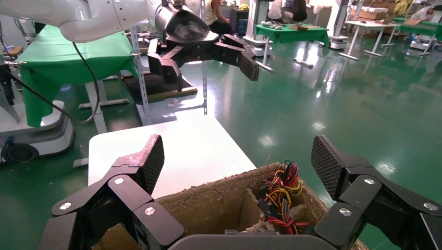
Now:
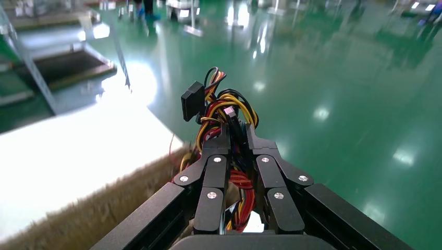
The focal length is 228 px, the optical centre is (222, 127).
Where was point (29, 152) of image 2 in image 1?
[138, 145]
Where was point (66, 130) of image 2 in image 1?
[164, 134]
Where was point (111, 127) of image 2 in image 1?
[197, 137]
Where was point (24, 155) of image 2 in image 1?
[135, 146]
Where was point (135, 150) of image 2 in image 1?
[215, 159]
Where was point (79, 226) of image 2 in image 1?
[205, 196]
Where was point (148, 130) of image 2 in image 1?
[226, 146]
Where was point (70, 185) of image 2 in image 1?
[166, 175]
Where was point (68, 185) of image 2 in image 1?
[164, 175]
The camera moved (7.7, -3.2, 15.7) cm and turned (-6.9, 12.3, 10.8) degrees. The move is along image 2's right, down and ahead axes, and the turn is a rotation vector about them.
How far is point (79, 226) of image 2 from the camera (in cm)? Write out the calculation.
In image 1: (205, 196)
Lens distortion: small
Without the rotation = (205, 196) rotated by (6.9, -12.3, -10.8) degrees = (167, 175)
Parallax in x = 167 - 79 = 88 px
Pixels from centre = 167 - 222 = -55 px
Depth = (focal length * move right - pixels from centre * move ahead) / parallax = (228 * 7.7 - (-55) * 15.7) / 88 = (1755.6 - (-863.5)) / 88 = 2619.1 / 88 = 29.8 cm
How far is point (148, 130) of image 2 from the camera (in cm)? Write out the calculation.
In image 1: (226, 146)
Lens distortion: small
Without the rotation = (226, 146) rotated by (6.9, -12.3, -10.8) degrees = (178, 122)
Parallax in x = 178 - 148 = 30 px
Pixels from centre = 178 - 222 = -44 px
Depth = (focal length * move right - pixels from centre * move ahead) / parallax = (228 * 7.7 - (-44) * 15.7) / 30 = (1755.6 - (-690.8)) / 30 = 2446.4 / 30 = 81.5 cm
